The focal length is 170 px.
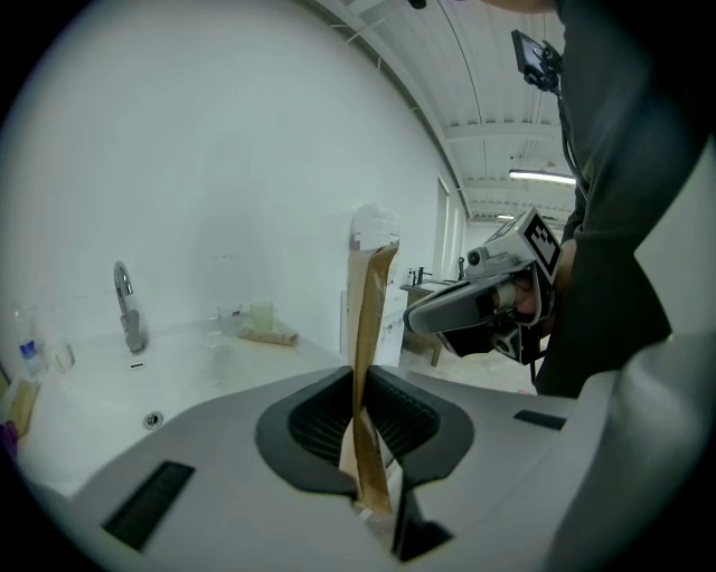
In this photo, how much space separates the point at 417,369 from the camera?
1459 mm

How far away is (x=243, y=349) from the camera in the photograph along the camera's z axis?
1.410 ft

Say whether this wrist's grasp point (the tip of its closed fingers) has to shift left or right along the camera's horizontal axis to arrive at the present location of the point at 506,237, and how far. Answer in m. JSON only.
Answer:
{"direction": "right", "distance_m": 0.148}

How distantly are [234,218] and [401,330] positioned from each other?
1.016 metres

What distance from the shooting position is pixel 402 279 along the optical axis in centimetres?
157.8

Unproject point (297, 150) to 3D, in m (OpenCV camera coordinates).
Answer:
(-0.276, -0.608, 0.610)

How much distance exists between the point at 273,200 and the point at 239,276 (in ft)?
1.078

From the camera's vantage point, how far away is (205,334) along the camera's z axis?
439 mm

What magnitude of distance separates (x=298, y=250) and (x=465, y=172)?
3.761 m

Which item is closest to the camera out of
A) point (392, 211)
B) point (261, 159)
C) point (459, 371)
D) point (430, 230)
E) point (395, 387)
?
point (395, 387)

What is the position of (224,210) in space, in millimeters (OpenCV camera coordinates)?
(-465, -260, 464)

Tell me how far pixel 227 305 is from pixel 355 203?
0.842 m

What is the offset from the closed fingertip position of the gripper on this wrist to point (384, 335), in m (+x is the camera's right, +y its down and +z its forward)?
(0.130, 0.218, 0.768)

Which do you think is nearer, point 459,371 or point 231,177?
point 231,177

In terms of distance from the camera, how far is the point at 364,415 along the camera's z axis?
0.314 ft

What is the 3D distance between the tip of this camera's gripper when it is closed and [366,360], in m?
0.008

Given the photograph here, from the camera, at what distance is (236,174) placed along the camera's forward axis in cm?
46.2

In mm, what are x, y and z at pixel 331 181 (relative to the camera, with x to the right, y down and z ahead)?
(-140, -545, 793)

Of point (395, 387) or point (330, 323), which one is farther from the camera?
point (330, 323)

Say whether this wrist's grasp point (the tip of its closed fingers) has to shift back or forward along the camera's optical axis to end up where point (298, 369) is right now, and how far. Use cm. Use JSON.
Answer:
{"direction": "forward", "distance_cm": 27.8}

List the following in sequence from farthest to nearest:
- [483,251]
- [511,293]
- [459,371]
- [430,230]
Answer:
[430,230] > [459,371] > [483,251] > [511,293]

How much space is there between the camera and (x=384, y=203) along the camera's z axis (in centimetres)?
117.9

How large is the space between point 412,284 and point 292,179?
1.397 meters

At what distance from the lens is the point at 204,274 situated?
45.1cm

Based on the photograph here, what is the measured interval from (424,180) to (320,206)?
158.7 cm

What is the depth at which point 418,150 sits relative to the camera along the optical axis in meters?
1.527

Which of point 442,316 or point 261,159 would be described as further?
point 261,159
